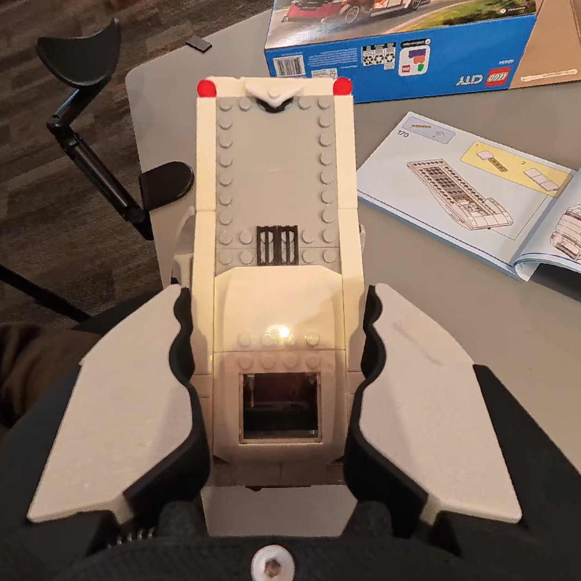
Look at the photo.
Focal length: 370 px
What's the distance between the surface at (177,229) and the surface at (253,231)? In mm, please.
approximately 318 millimeters
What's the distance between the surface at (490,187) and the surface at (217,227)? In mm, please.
approximately 330 millimeters
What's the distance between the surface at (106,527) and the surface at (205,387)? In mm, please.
approximately 72 millimeters
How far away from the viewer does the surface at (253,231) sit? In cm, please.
approximately 14.3 centimeters
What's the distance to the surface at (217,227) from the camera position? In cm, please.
approximately 14.3 centimeters
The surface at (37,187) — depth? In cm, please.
approximately 183.8 centimeters
